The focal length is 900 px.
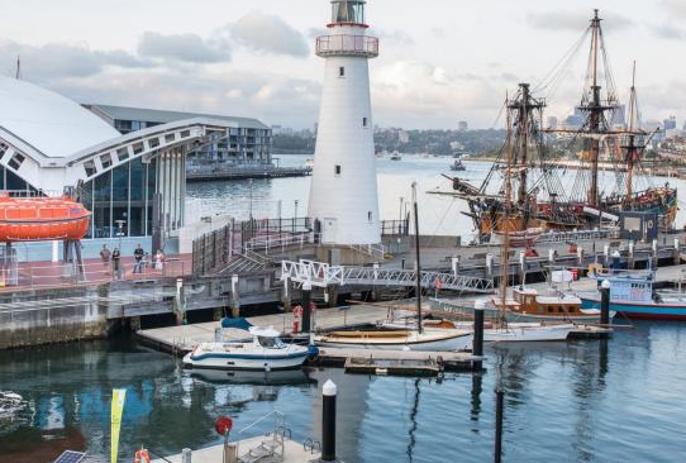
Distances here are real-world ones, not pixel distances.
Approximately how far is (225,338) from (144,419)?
25.1 feet

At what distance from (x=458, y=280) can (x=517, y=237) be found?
17629 millimetres

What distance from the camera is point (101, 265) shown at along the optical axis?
139 feet

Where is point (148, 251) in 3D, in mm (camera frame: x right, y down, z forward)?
(-10008, 1012, 46259)

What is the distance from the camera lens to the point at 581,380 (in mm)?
34256

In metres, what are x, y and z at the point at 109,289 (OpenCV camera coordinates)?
(-9.81, 2.42, 37.70)

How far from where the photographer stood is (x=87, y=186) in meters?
44.5

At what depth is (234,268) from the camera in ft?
144

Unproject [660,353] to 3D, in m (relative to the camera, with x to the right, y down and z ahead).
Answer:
(13.73, 5.29, 39.68)

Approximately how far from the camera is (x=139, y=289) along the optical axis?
3848 centimetres

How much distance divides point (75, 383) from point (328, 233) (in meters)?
17.9

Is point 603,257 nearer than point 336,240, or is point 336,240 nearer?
point 336,240

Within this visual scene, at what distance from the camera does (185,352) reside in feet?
117

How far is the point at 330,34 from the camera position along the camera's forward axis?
147 feet

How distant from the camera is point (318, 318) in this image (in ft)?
136

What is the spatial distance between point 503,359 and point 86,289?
1730 cm

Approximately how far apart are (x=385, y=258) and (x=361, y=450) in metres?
22.6

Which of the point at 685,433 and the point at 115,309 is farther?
the point at 115,309

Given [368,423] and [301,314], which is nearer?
[368,423]

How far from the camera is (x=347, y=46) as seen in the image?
4455 centimetres

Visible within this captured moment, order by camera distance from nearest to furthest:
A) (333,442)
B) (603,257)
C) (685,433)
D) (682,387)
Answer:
(333,442) < (685,433) < (682,387) < (603,257)

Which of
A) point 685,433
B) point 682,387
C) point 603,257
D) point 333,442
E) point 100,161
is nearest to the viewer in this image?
point 333,442

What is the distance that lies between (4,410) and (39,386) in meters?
3.21
